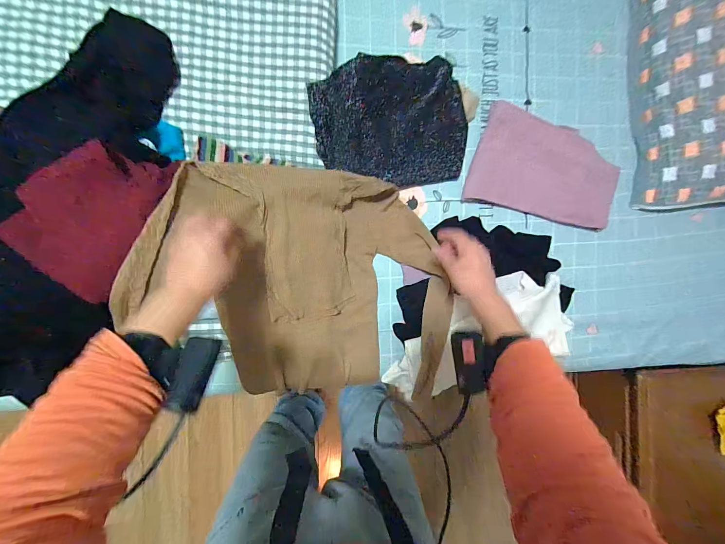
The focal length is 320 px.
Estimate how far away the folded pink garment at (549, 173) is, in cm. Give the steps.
Edges: (475, 149), (617, 186)
Real span ≈ 29.9 cm
Span in the image = √((617 − 475)² + (186 − 149)²) = 147 px
Depth = focal length × real span ÷ span in the image = 320 × 29.9 ÷ 147 = 65.1 cm
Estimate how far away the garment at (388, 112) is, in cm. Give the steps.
Edges: (311, 120), (469, 120)
Real span ≈ 28.5 cm
Span in the image = 469 − 311 = 158 px
Depth = focal length × real span ÷ span in the image = 320 × 28.5 ÷ 158 = 57.7 cm
